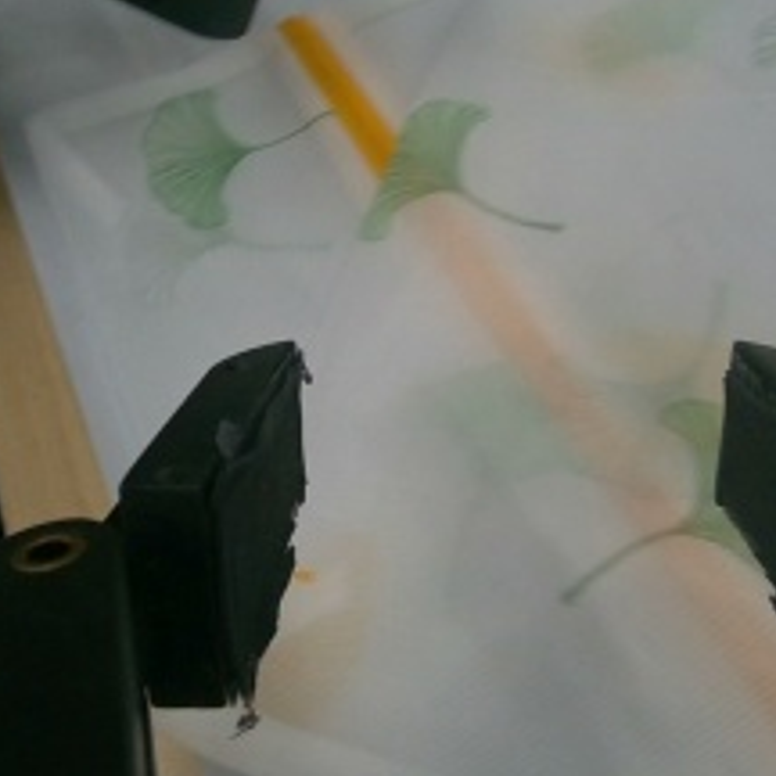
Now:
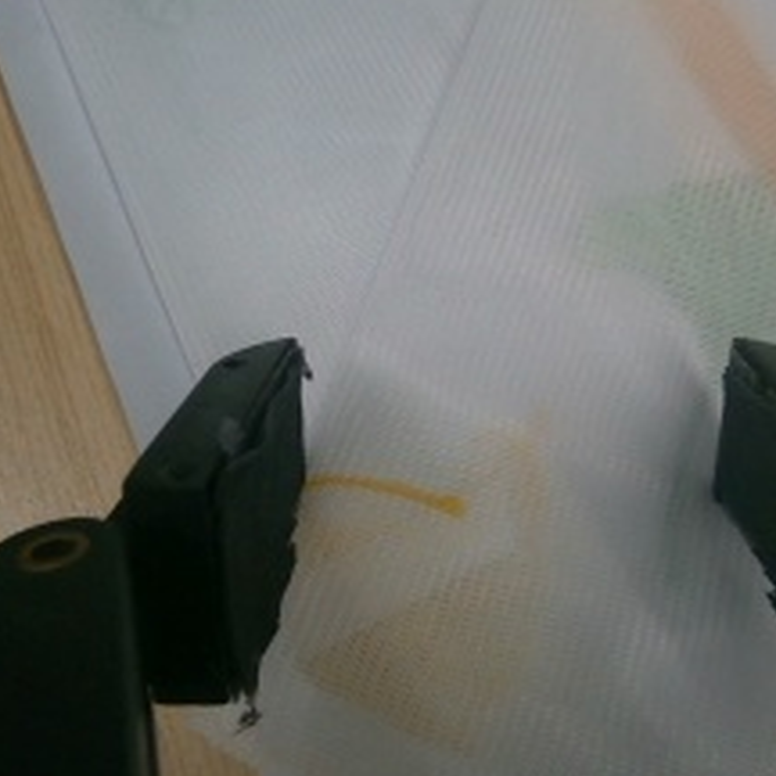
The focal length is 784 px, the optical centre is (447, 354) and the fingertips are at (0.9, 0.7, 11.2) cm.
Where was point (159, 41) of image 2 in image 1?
[154, 317]
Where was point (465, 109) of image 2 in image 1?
[329, 339]
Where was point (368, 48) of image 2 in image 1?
[274, 309]
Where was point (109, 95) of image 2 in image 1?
[122, 352]
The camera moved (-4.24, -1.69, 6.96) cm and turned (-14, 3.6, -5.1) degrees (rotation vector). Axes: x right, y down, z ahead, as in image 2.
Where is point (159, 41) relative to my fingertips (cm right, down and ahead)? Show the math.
In image 1: (154, 317)
Lens distortion: small
With the camera's turn undone = (154, 317) rotated by (14, -3.6, 5.1) degrees = (94, 84)
Shift in x = 94 - 159 = -65 px
Pixels from centre = 94 - 447 = -353 px
Depth = (focal length * move right - pixels from centre * move ahead) / shift = (784 * (-4.24) - (-353) * 6.96) / (-65) = (-3324.16 - (-2456.88)) / (-65) = -867.28 / (-65) = 13.3 cm
Right of the camera = (x - centre x) * depth / focal length = (159 - 447) * 13.3 / 784 = -4.9 cm
Down from the camera = (y - centre y) * depth / focal length = (41 - 354) * 13.3 / 784 = -5.3 cm
From the fingertips = (right, down, depth) - fingertips = (-4.9, -5.3, 13.3) - (0.9, 0.7, 11.2) = (-5.8, -6.0, 2.1) cm
Between the fingers? no
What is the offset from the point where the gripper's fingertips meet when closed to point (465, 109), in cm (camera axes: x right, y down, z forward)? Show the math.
In image 1: (329, 339)
Lens distortion: small
With the camera's turn undone = (329, 339) rotated by (14, -3.6, 5.1) degrees = (283, 128)
Shift in x = 283 - 465 = -182 px
Pixels from centre = 283 - 447 = -164 px
Depth = (focal length * move right - pixels from centre * move ahead) / shift = (784 * (-4.24) - (-164) * 6.96) / (-182) = (-3324.16 - (-1141.44)) / (-182) = -2182.72 / (-182) = 12.0 cm
Right of the camera = (x - centre x) * depth / focal length = (465 - 447) * 12.0 / 784 = 0.3 cm
Down from the camera = (y - centre y) * depth / focal length = (109 - 354) * 12.0 / 784 = -3.8 cm
From the fingertips = (right, down, depth) - fingertips = (0.3, -3.8, 12.0) - (0.9, 0.7, 11.2) = (-0.6, -4.5, 0.8) cm
Between the fingers? no
